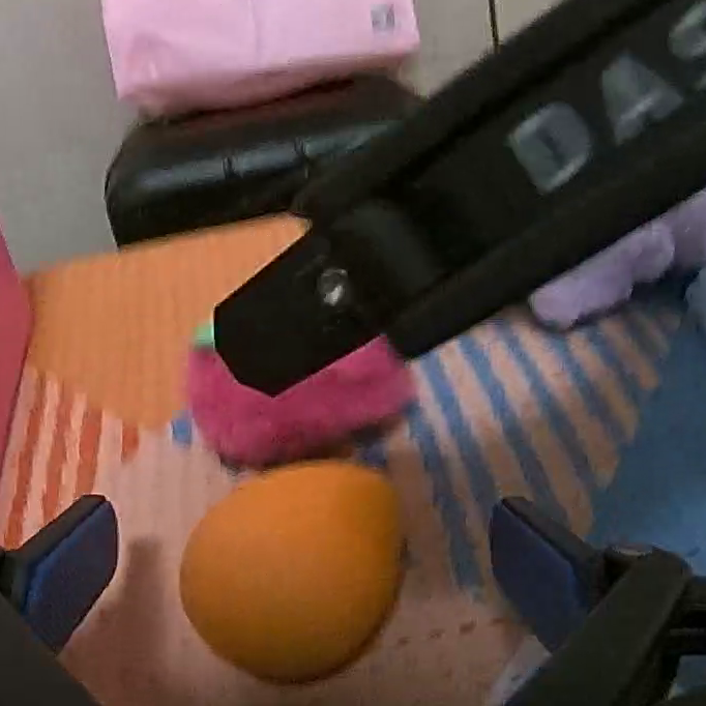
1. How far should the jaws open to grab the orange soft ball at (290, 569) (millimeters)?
42 mm
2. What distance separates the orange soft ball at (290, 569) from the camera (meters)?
0.131 m
